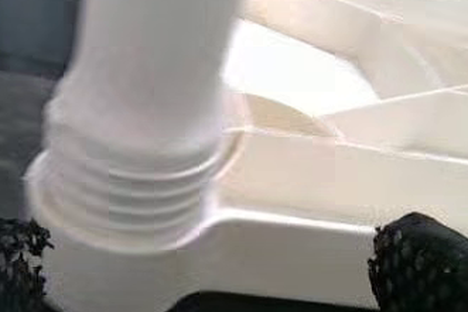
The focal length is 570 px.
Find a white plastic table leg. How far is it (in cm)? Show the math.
Pixel: (120, 182)
Endpoints: (68, 72), (225, 102)
Span in pixels = √((225 - 68)² + (102 - 72)²) = 160 px
True span ≈ 3.9 cm
Distance = focal length × true span / span in pixels = 570 × 3.9 / 160 = 13.9 cm
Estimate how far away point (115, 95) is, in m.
0.133
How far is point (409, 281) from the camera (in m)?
0.087
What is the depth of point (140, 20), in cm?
12.4
